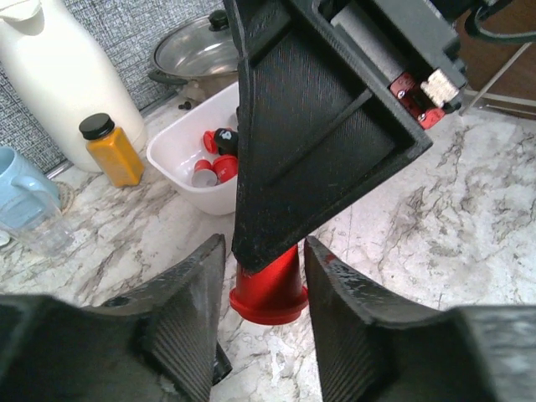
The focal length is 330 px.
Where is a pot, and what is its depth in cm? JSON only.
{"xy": [196, 58], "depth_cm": 65.1}
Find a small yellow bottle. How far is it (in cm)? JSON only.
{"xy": [109, 146], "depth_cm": 43.3}
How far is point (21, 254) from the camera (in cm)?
43.9
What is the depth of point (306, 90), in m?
0.106
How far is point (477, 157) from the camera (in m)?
0.427
